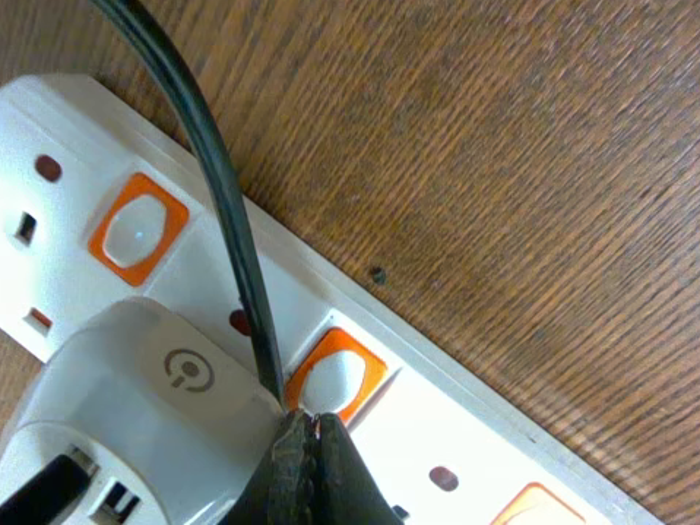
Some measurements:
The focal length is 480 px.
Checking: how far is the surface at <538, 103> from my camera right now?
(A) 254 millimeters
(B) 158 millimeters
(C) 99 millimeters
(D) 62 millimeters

C

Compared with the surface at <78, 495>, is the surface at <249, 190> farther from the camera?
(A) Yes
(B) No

A

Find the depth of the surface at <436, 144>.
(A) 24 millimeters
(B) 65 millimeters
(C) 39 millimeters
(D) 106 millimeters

D

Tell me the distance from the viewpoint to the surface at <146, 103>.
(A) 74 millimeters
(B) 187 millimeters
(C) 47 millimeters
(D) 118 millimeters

D

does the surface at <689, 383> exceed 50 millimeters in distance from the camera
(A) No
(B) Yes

B

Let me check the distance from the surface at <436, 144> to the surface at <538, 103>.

22 millimeters

